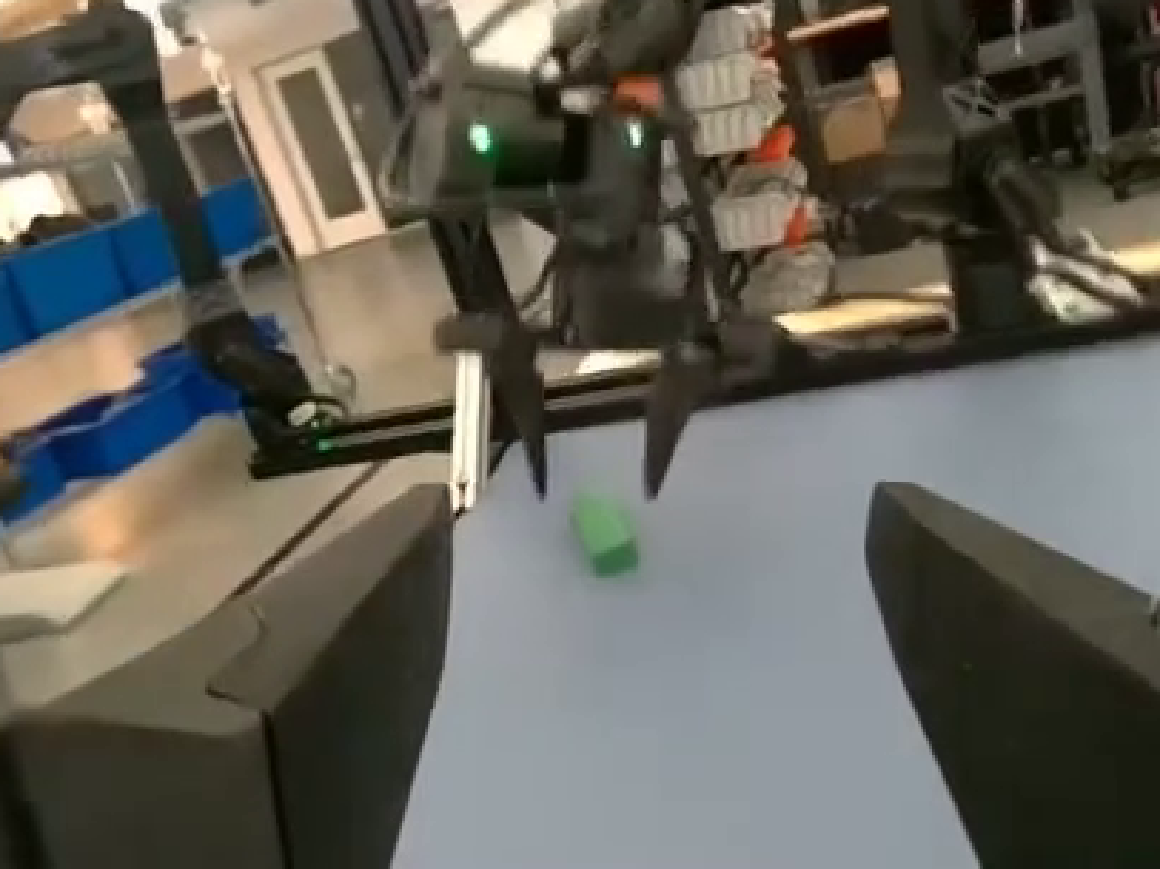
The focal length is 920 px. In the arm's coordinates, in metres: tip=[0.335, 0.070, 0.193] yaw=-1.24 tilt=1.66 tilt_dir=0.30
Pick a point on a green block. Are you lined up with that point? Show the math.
Green block: at (602, 522)
Going straight down, the gripper lands: below the image
Offset right in the image ~ -0.048 m
Offset up in the image ~ 0.388 m
Image right, in the arm's axes = (cos(yaw), sin(yaw)) = (cos(-1.24), sin(-1.24)) = (0.325, -0.946)
Image up, in the arm's axes = (-sin(yaw), cos(yaw)) = (0.946, 0.325)
Move = offset right * image right + offset up * image up = -0.048 * (0.325, -0.946) + 0.388 * (0.946, 0.325) = (0.351, 0.172) m
Goal = tip + move = (0.335, 0.070) + (0.351, 0.172) = (0.686, 0.242) m
Length of the move = sqrt(0.351**2 + 0.172**2) = 0.391 m
Lined up (within 0.02 m)? 0.391 >= 0.02, so no
